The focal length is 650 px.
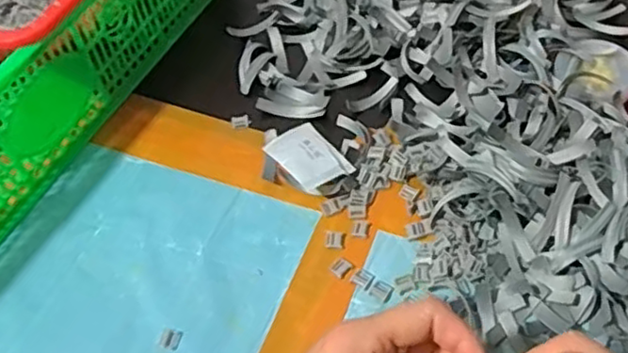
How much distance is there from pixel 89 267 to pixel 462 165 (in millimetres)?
267

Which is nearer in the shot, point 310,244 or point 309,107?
point 310,244

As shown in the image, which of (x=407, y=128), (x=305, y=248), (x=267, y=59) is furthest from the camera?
(x=267, y=59)

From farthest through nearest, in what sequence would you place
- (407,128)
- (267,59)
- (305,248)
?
(267,59)
(407,128)
(305,248)

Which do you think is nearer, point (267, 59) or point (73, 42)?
point (73, 42)

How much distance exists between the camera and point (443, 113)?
505 mm

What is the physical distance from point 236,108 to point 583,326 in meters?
0.309

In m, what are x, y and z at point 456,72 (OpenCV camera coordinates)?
(0.112, -0.081, 0.503)

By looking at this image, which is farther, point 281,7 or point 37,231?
point 281,7

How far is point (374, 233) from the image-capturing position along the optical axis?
0.446 meters

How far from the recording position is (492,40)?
1.692 feet

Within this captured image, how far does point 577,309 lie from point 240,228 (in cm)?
23.4

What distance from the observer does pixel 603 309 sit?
0.383 m

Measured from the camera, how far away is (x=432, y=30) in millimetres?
542

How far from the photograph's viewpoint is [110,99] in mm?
553

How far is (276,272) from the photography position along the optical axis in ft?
1.432

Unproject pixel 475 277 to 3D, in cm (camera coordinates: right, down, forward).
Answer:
(10.5, 6.6, 41.0)

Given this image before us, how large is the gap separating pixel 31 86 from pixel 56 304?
152 mm

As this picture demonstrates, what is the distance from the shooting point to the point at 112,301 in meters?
0.436

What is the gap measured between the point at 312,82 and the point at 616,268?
28.0cm

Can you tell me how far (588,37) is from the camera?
524 mm

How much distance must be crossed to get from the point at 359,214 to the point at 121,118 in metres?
0.221

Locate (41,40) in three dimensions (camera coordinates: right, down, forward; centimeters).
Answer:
(-18.0, -9.0, 46.2)
